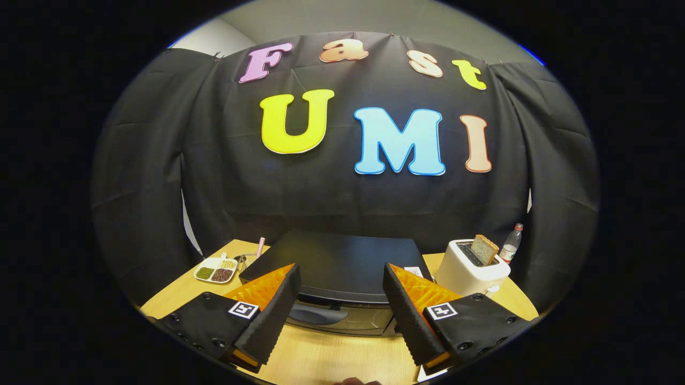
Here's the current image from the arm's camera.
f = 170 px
The white divided dish at <215, 270> and pixel <276, 209> sit about 0.365 m from each other.
The depth at pixel <276, 209> is 0.634 m.
From the lens, the white pop-up toaster at <470, 270> is about 0.254 m away.
Between pixel <363, 156> and pixel <358, 244>, the nearer to the camera turns out to be pixel <358, 244>.
The distance between the lens and the white divided dish at <215, 270> is 0.374 m.
Taking depth into account, pixel <313, 124> and the white pop-up toaster at <470, 270> are 0.706 m apart.
